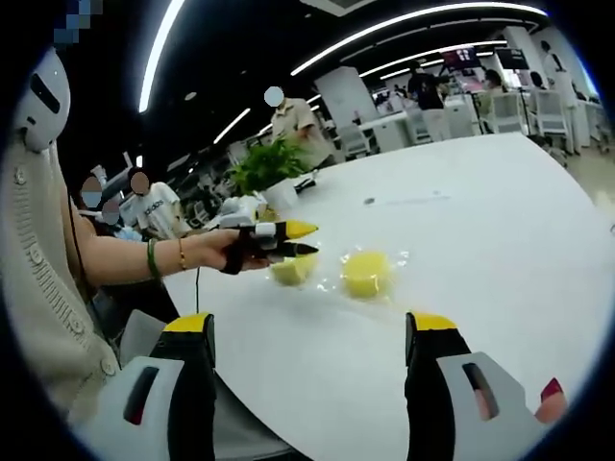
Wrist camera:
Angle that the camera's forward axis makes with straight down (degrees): 66
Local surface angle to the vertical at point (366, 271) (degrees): 87
